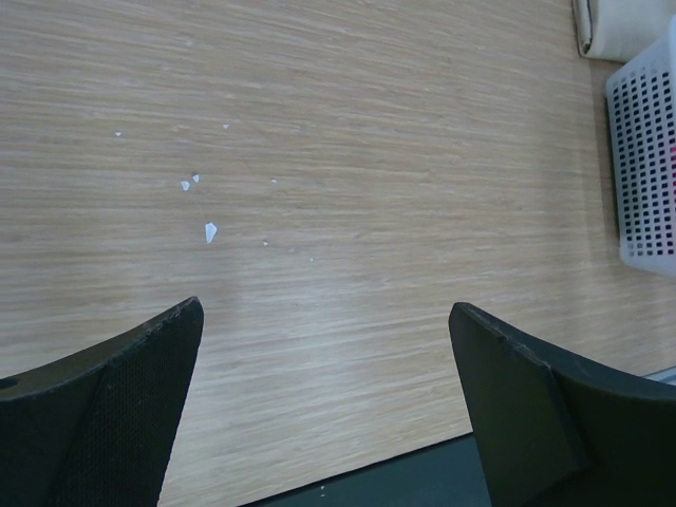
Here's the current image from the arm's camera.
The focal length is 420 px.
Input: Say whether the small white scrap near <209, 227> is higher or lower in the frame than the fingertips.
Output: higher
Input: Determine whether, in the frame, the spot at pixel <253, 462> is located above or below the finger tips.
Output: below
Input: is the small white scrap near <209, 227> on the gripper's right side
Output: no
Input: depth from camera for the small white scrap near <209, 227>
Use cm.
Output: 33.5 cm
